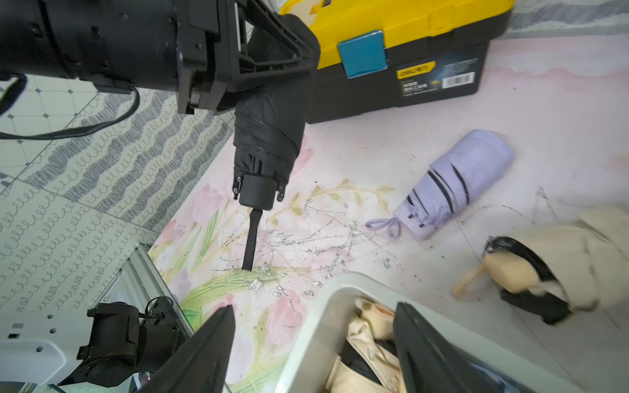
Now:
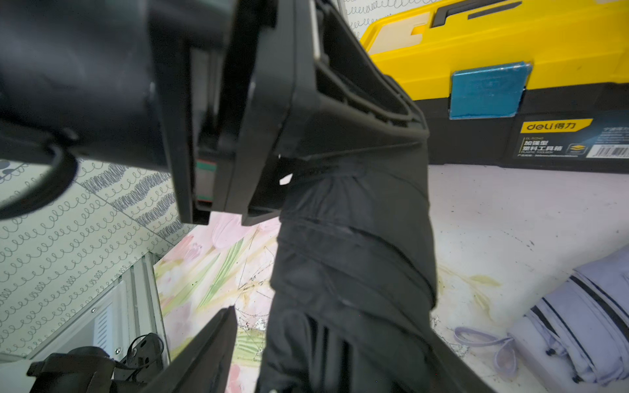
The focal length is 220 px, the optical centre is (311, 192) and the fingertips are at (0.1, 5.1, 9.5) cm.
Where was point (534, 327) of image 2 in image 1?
[404, 206]
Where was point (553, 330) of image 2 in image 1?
[412, 203]
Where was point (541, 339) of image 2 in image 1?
[407, 211]
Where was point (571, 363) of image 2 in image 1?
[418, 217]
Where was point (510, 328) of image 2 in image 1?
[395, 212]
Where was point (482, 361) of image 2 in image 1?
[382, 236]
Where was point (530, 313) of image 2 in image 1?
[405, 199]
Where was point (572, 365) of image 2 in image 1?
[418, 219]
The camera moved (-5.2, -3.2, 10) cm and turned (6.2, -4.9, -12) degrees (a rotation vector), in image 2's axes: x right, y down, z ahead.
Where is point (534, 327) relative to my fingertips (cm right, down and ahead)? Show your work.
In image 1: (404, 206)
Lens distortion: small
With the camera's turn undone = (404, 206) rotated by (-6.2, 4.9, 12) degrees = (421, 253)
Parallax in x = 421 - 534 = -113 px
Pixels from centre = 421 - 311 = 110 px
Depth = (focal length * move right - pixels from centre * move ahead) / parallax = (220 * (-5.2) - 110 * 10) / (-113) = (-1144 - 1100) / (-113) = -2244 / (-113) = 19.9 cm
Right of the camera ≈ 20.2 cm
Down from the camera ≈ 11.5 cm
Offset = (right, down, depth) - fingertips = (20.2, 11.5, 19.9) - (0.1, 5.1, 9.5) = (20.1, 6.4, 10.4) cm
If I closed now, would that point be between the fingertips? no
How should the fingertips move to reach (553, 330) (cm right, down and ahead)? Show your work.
In image 1: (412, 203)
Lens distortion: small
With the camera's turn undone = (412, 203) rotated by (-6.2, 4.9, 12) degrees = (430, 252)
Parallax in x = 430 - 553 = -123 px
Pixels from centre = 430 - 311 = 119 px
Depth = (focal length * move right - pixels from centre * move ahead) / parallax = (220 * (-5.2) - 119 * 10) / (-123) = (-1144 - 1190) / (-123) = -2334 / (-123) = 19.0 cm
Right of the camera ≈ 21.0 cm
Down from the camera ≈ 11.2 cm
Offset = (right, down, depth) - fingertips = (21.0, 11.2, 19.0) - (0.1, 5.1, 9.5) = (20.9, 6.1, 9.5) cm
If I closed now, would that point be between the fingertips? no
